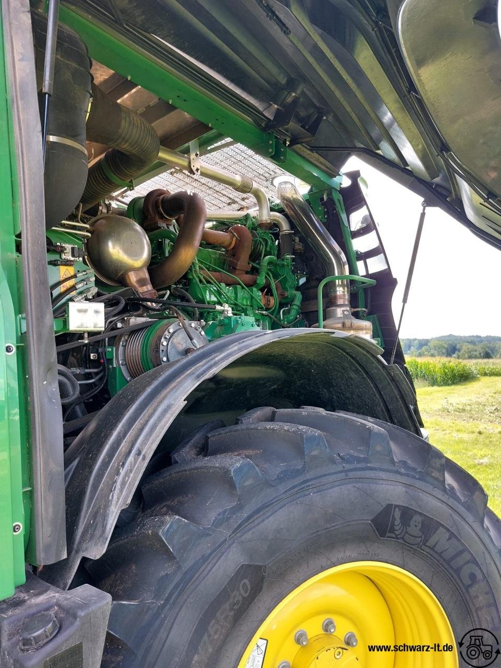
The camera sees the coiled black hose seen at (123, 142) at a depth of 2.44 m.
